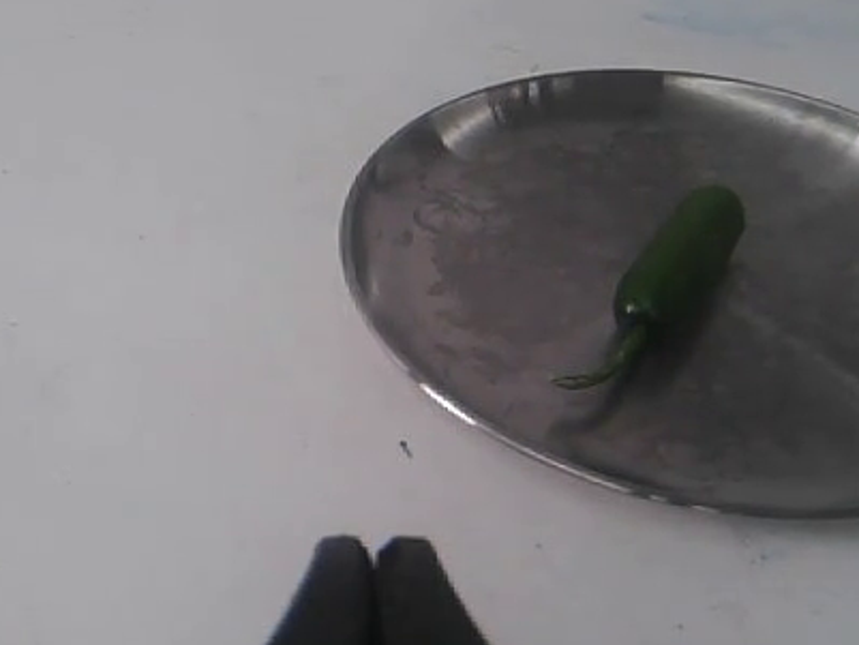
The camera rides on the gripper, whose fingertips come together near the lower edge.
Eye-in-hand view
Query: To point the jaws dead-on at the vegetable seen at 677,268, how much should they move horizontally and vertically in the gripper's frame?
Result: right by 105 mm, then down by 31 mm
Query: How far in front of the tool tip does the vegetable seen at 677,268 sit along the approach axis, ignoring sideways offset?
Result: ~236 mm
